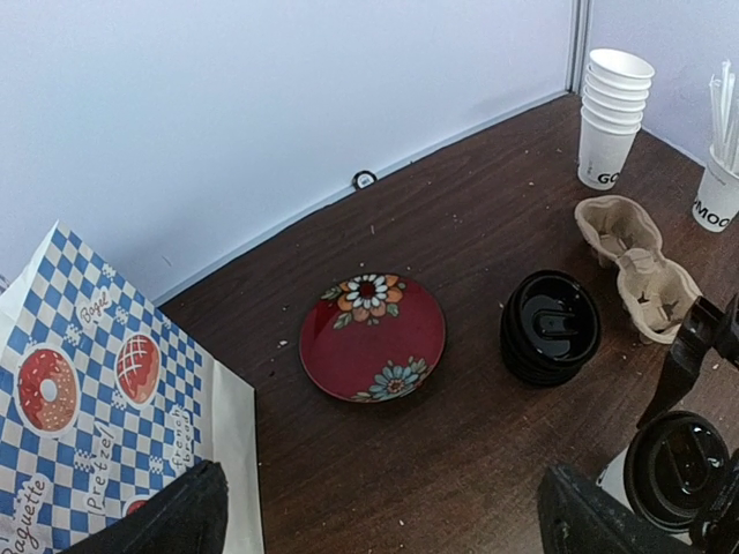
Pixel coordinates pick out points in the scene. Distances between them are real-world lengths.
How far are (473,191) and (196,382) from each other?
43.8 cm

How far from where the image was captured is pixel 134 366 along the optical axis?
228mm

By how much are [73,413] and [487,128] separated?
0.694 meters

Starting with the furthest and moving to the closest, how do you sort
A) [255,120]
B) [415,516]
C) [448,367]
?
[255,120]
[448,367]
[415,516]

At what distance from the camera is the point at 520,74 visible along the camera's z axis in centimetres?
64.2

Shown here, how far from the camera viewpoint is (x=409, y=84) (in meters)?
0.543

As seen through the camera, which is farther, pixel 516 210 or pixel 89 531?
pixel 516 210

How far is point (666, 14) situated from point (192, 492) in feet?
2.821

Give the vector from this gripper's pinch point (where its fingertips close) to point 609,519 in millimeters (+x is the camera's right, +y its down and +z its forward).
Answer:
(46, -6, -33)

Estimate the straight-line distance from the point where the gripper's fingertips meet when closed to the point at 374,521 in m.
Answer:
0.265

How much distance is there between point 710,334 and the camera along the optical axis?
15.6 cm

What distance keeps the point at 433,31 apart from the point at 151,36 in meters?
0.396

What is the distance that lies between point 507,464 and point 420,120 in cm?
52.6

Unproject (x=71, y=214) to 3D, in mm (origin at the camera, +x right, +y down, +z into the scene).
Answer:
(-394, -95, 382)

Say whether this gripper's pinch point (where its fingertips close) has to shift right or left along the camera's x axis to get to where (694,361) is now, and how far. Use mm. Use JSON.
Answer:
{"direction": "right", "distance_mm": 159}

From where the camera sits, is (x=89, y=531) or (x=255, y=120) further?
(x=255, y=120)

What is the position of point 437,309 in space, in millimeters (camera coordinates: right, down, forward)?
(61, 22, 409)

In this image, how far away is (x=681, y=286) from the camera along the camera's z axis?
348 millimetres

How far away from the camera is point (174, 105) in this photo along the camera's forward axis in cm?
38.6

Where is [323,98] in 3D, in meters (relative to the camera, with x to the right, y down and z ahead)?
(-0.077, -0.263, 0.491)

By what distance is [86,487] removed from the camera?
152mm

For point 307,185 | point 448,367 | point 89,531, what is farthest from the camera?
point 307,185

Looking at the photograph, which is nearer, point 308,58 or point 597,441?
point 597,441

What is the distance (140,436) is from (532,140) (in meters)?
0.671

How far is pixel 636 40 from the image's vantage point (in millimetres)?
535

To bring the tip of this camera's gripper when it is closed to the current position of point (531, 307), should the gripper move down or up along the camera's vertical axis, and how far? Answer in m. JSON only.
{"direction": "up", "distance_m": 0.037}

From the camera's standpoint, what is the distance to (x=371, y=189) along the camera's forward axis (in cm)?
57.7
